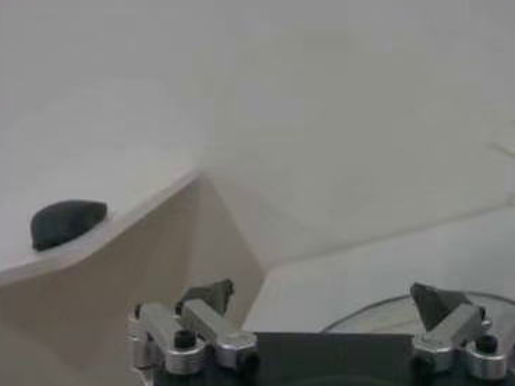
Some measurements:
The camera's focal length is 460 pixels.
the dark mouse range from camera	52.8 cm.
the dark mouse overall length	8.9 cm.
